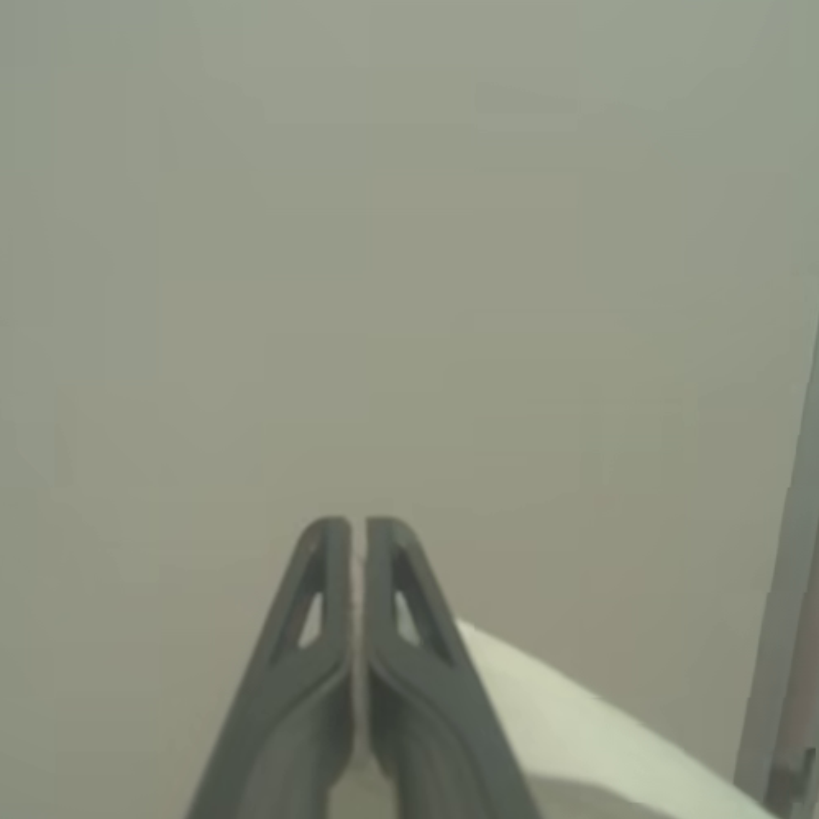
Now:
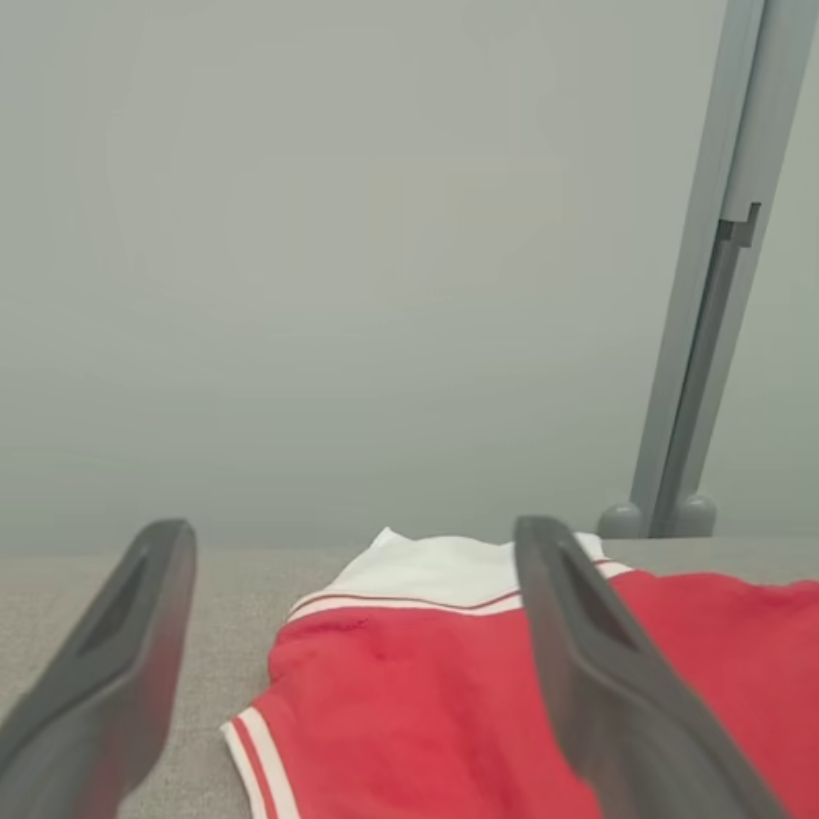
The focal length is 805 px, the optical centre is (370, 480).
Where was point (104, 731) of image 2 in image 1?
on the gripper
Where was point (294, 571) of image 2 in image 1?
out of view
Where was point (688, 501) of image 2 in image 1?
out of view
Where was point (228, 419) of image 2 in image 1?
out of view
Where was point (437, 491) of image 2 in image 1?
out of view
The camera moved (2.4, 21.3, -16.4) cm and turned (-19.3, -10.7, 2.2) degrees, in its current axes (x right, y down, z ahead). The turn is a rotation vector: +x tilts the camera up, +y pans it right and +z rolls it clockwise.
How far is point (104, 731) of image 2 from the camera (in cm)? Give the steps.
Same point in image 1: it moves with the camera, so can't triangulate
Depth ≈ 7.6 cm
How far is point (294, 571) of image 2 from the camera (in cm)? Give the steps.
Same point in image 1: out of view, so can't triangulate
Depth ≈ 38.4 cm
